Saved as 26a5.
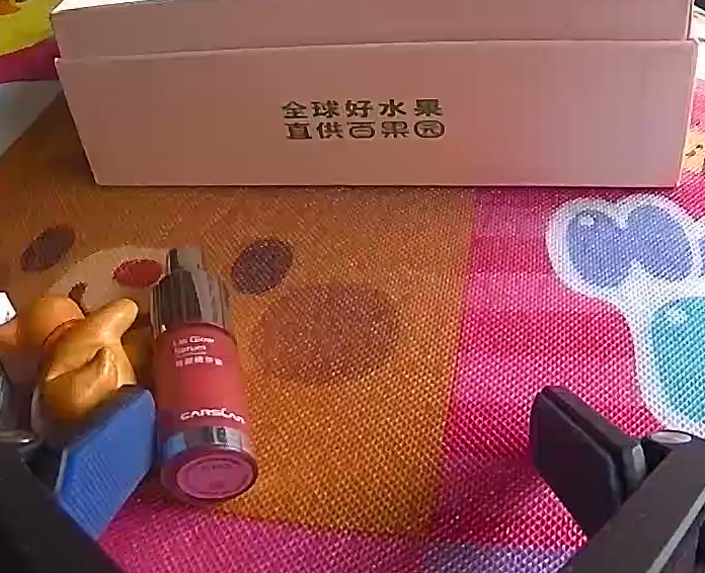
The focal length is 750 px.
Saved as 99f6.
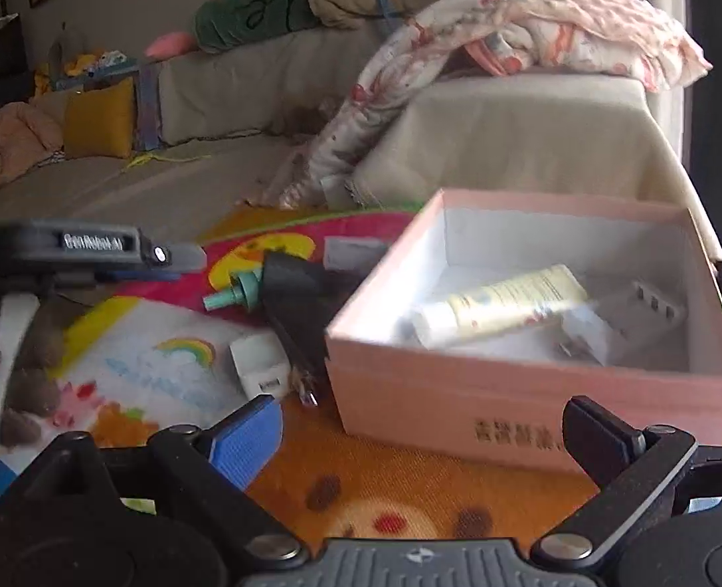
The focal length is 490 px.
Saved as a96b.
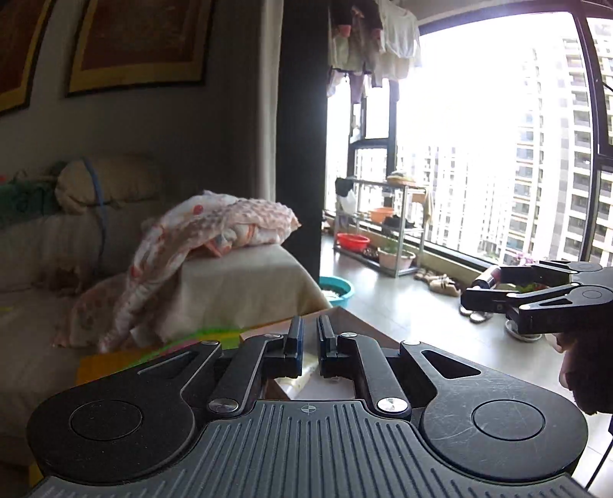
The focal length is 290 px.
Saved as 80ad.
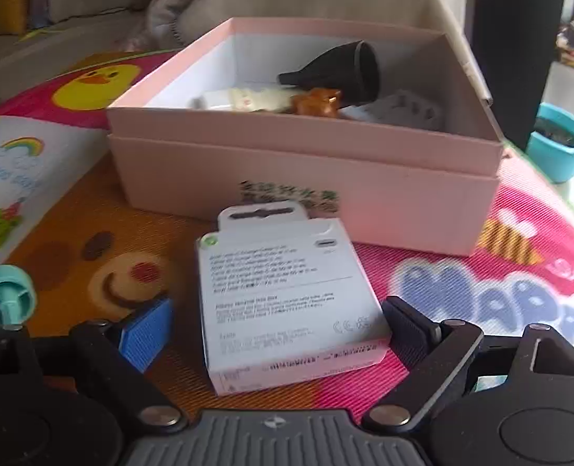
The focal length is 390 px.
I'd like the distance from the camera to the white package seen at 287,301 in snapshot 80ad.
12.6 centimeters
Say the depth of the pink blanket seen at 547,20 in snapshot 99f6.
42.0 centimeters
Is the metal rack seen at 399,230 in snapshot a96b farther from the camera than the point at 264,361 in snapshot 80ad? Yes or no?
yes
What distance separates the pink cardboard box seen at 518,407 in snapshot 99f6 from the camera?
20.3 centimeters
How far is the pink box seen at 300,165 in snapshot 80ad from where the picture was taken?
17.4 centimeters
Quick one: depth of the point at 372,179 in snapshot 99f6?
51.1 centimeters
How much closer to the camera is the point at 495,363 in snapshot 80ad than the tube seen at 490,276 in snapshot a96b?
15.2 centimeters
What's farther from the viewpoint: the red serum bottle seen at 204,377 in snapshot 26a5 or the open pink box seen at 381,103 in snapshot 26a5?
the open pink box
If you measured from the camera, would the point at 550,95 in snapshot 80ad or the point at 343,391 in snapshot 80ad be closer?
the point at 343,391 in snapshot 80ad
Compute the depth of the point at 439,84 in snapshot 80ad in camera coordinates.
29.5 centimeters
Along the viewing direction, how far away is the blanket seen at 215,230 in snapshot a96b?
53.0 centimeters
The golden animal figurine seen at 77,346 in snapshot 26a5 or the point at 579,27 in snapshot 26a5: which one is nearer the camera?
the golden animal figurine seen at 77,346 in snapshot 26a5
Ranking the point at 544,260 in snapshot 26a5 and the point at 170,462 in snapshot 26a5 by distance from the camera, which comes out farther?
the point at 544,260 in snapshot 26a5
